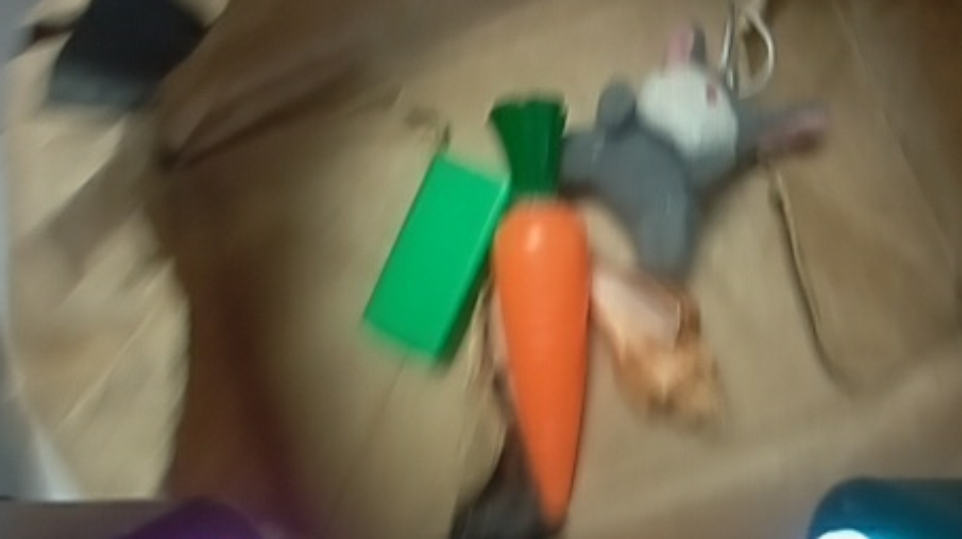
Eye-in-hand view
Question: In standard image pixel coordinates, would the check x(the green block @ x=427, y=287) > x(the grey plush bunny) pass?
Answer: no

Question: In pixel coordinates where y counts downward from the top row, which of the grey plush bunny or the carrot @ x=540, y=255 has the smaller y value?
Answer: the grey plush bunny

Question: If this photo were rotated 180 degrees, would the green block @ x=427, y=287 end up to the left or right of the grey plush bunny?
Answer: right

